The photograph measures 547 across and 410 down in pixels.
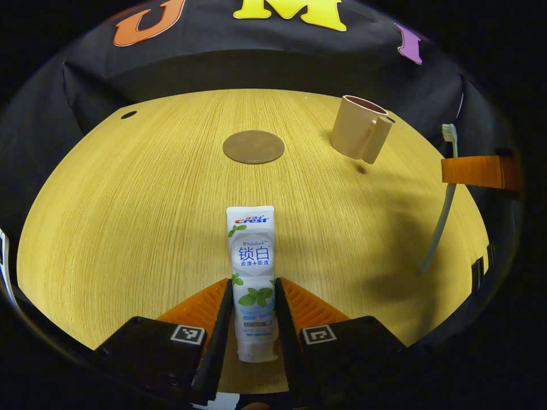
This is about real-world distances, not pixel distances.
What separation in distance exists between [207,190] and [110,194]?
0.147m

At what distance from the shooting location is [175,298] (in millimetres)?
122

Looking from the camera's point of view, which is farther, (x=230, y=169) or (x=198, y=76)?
(x=198, y=76)

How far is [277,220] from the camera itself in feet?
0.608

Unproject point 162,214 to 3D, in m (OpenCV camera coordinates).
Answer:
(-0.121, 0.011, 0.172)

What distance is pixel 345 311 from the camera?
0.436 ft

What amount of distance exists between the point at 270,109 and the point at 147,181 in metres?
0.308

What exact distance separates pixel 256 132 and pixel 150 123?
24.5 centimetres

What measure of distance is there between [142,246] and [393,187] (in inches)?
13.63

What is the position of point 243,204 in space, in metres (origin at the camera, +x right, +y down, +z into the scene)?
(-0.032, 0.000, 0.192)

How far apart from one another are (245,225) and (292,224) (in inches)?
2.68

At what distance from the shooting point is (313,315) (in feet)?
0.280

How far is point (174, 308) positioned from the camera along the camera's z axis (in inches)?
3.25

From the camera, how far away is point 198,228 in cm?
16.8

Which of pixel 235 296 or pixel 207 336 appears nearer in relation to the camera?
pixel 207 336

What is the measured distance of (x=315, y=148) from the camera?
0.896ft

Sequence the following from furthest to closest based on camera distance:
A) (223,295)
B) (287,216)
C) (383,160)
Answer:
(383,160) → (287,216) → (223,295)

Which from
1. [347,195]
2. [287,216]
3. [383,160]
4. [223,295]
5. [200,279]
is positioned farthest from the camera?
[383,160]

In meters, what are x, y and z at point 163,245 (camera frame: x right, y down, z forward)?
(-0.107, 0.045, 0.151)

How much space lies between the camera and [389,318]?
127mm

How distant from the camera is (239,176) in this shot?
0.217m

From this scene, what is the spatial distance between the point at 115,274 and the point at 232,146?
0.243 metres

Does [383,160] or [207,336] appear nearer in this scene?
[207,336]
